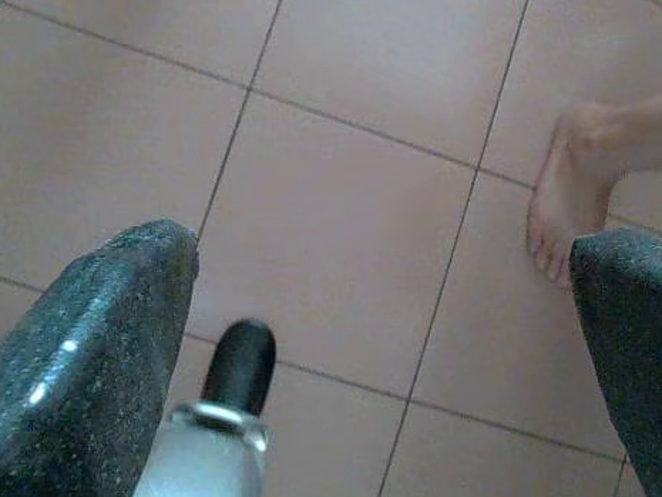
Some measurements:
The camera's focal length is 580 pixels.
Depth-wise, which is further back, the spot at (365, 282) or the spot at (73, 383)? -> That would be the spot at (365, 282).
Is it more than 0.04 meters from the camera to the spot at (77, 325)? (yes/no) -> yes
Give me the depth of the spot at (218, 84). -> Somewhere near 0.679 meters.
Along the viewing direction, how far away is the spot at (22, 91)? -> 0.661 meters.
